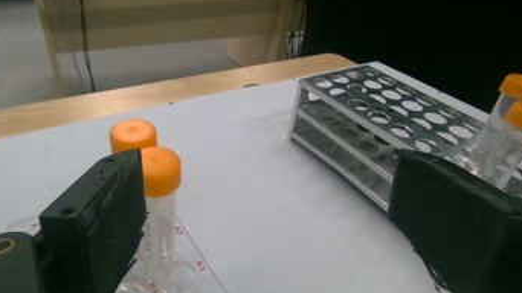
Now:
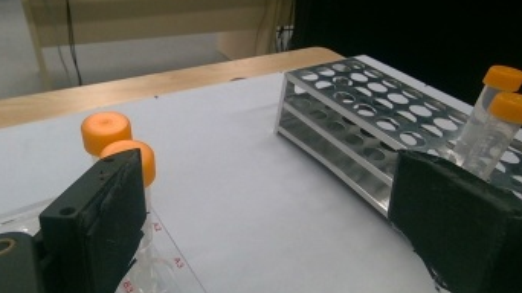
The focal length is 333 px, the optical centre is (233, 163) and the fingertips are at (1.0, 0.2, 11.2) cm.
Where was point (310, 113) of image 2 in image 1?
[324, 120]
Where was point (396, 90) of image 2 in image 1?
[410, 98]
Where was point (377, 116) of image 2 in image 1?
[392, 124]
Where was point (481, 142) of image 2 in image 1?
[498, 150]
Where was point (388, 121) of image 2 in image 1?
[403, 128]
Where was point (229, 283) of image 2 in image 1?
[246, 286]
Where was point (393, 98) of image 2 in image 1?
[407, 105]
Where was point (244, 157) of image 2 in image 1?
[259, 163]
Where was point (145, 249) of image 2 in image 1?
[167, 252]
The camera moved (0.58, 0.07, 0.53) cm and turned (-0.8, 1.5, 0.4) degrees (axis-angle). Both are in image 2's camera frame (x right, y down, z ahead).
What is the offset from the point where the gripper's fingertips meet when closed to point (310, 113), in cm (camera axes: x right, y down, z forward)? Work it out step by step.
In image 1: (324, 120)
Lens distortion: small
Corrected for the turn = (324, 120) rotated by (0.8, -1.5, -0.4) degrees = (315, 115)
Parallax in x = 315 - 310 = 5 px, too small to triangulate
Depth by eye: about 32.2 cm
Right of the camera = (x - centre x) * depth / focal length = (310 - 233) * 32.2 / 333 = 7.4 cm
Down from the camera = (y - centre y) * depth / focal length = (113 - 163) * 32.2 / 333 = -4.8 cm
Offset = (right, down, depth) - fingertips = (7.4, -4.8, 32.2) - (1.0, 0.2, 11.2) = (6.4, -5.0, 21.0) cm
Between the fingers? no
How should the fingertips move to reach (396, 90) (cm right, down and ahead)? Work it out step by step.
In image 1: (410, 98)
Lens distortion: small
Corrected for the turn = (410, 98) rotated by (0.8, -1.5, -0.4) degrees = (399, 93)
Parallax in x = 399 - 396 = 3 px, too small to triangulate
Depth by eye: about 30.9 cm
Right of the camera = (x - centre x) * depth / focal length = (396 - 233) * 30.9 / 333 = 15.1 cm
Down from the camera = (y - centre y) * depth / focal length = (90 - 163) * 30.9 / 333 = -6.8 cm
Offset = (right, down, depth) - fingertips = (15.1, -6.8, 30.9) - (1.0, 0.2, 11.2) = (14.1, -7.0, 19.7) cm
Between the fingers? no
